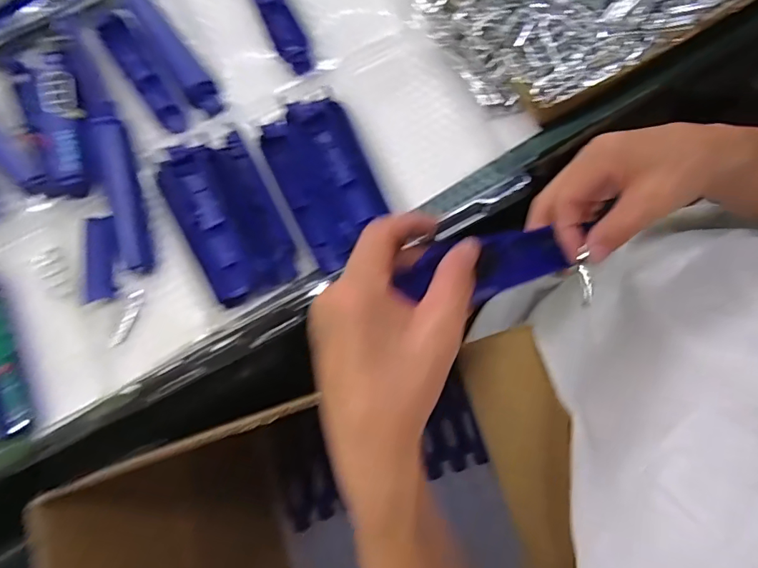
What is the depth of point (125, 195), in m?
0.458
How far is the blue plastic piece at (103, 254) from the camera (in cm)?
46.7
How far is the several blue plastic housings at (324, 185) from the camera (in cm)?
47.6
